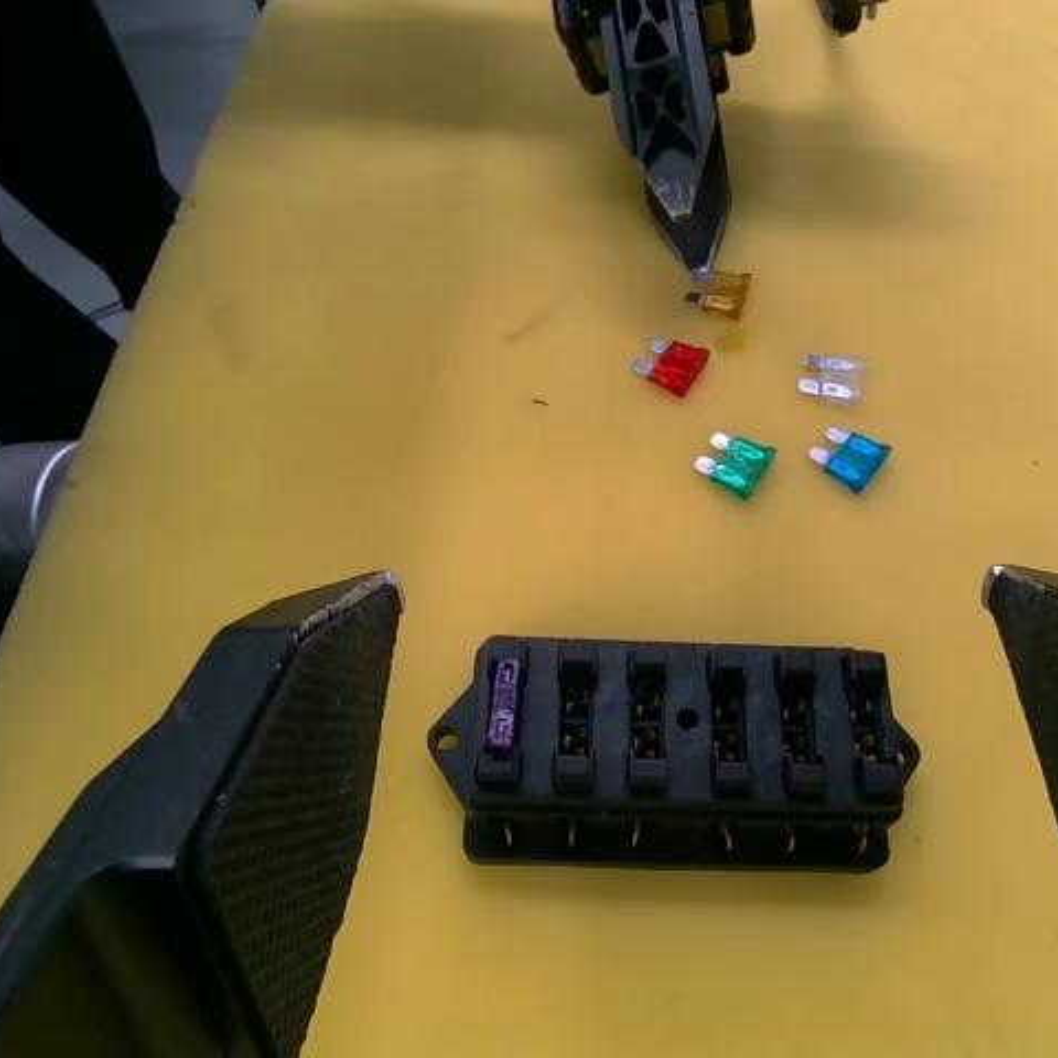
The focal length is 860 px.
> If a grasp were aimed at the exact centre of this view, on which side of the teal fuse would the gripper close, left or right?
left
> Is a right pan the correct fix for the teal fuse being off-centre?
yes
